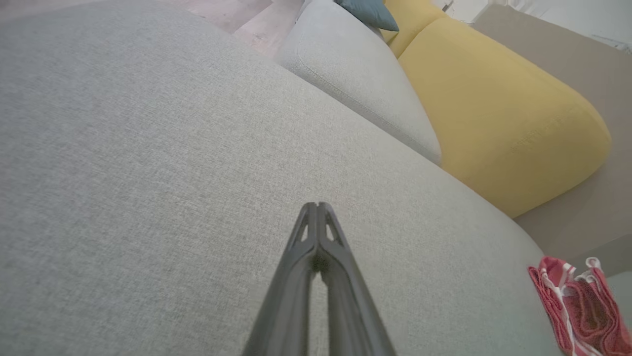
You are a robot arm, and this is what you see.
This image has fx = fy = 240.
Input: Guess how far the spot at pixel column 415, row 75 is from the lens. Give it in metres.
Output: Somewhere near 1.190 m.
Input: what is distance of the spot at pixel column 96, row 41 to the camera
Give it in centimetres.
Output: It's about 21.8 cm away.
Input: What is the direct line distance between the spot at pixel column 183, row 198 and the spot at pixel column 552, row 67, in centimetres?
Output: 135.6 cm or so.
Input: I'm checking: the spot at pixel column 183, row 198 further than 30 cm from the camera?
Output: no
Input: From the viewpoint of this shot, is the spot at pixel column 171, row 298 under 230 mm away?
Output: yes
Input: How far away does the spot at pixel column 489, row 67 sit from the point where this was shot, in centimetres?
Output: 80.2 cm from the camera.
